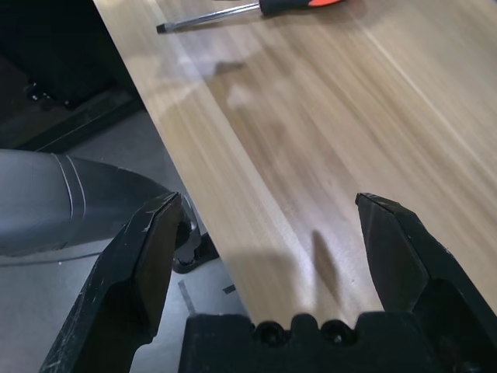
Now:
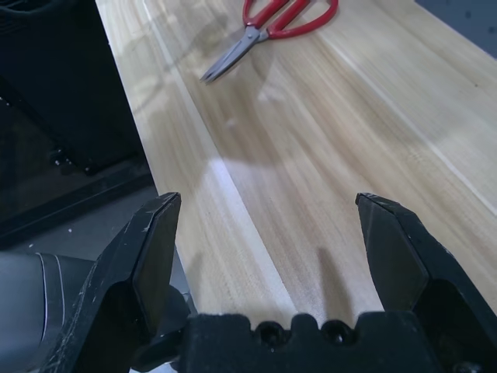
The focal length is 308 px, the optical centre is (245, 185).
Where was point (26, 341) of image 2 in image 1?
[56, 217]
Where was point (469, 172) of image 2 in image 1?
[395, 52]
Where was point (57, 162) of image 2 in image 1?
[34, 97]
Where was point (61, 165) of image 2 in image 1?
[40, 101]
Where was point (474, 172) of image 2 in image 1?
[399, 51]
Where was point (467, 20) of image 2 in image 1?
out of view
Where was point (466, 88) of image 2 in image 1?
out of view
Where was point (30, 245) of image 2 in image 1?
hidden
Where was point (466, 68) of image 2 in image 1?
out of view
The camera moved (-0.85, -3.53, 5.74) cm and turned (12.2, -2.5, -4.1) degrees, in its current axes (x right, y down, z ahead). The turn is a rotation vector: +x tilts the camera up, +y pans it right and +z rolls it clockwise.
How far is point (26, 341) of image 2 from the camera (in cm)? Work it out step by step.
Match in image 1: (56, 217)
Lens distortion: small
Without the rotation = (56, 217) rotated by (-12.2, 2.5, 4.1) degrees = (63, 270)
Disparity in y = 270 - 341 = -71 px
Pixels from centre = 270 - 185 = 85 px
Depth = (focal length * move down - pixels from centre * move ahead) / disparity = (308 * (-3.53) - 85 * 5.74) / (-71) = (-1087.24 - 487.9) / (-71) = -1575.14 / (-71) = 22.2 cm
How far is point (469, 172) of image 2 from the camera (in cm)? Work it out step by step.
Match in image 1: (395, 52)
Lens distortion: small
Without the rotation = (395, 52) rotated by (-12.2, 2.5, 4.1) degrees = (409, 133)
Disparity in x = 409 - 469 = -60 px
Pixels from centre = 409 - 245 = 164 px
Depth = (focal length * move right - pixels from centre * move ahead) / disparity = (308 * (-0.85) - 164 * 5.74) / (-60) = (-261.8 - 941.36) / (-60) = -1203.16 / (-60) = 20.1 cm
